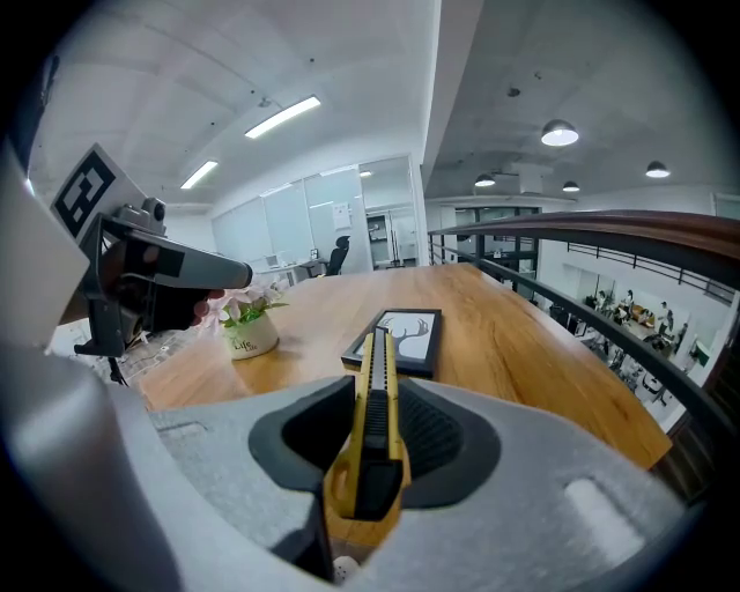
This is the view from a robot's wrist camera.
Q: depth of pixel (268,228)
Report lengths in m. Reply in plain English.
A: The depth of pixel (268,228) is 3.41 meters.
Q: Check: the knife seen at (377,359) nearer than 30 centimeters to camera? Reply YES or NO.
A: YES
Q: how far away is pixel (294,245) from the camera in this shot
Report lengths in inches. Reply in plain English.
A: The camera sees pixel (294,245) at a depth of 134 inches.
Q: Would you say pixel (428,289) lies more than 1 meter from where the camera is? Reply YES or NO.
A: NO
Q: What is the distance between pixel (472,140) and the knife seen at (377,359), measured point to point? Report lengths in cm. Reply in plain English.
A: The vector from pixel (472,140) to the knife seen at (377,359) has a length of 511 centimeters.
